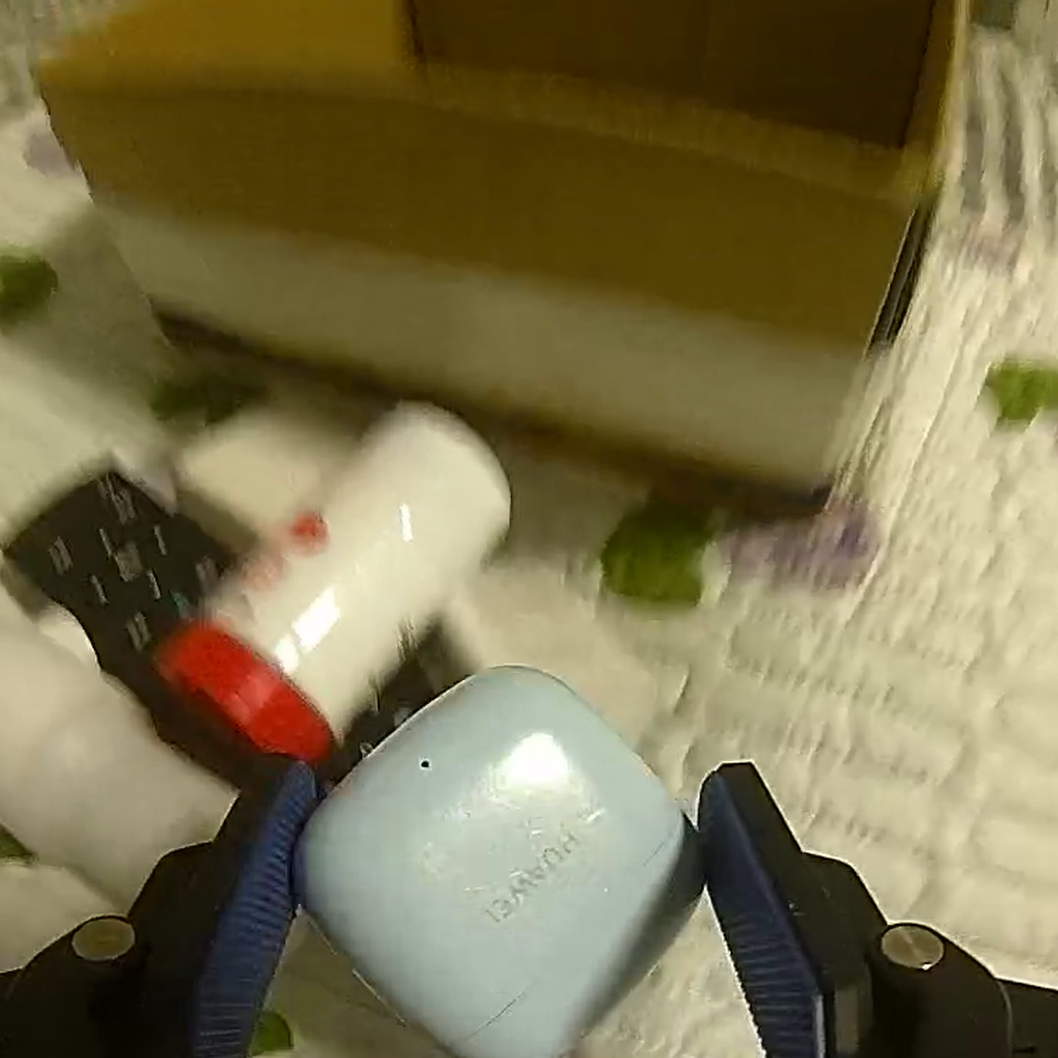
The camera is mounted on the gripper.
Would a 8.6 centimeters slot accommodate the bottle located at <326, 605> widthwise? yes
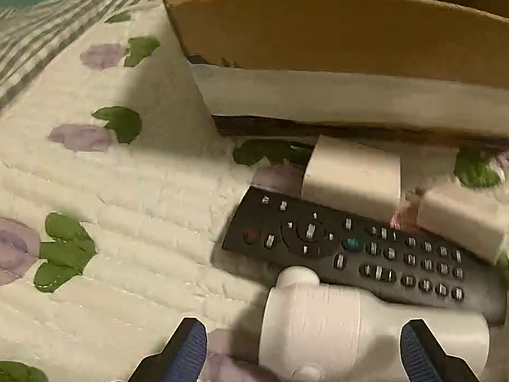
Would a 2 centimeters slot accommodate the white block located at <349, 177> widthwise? no
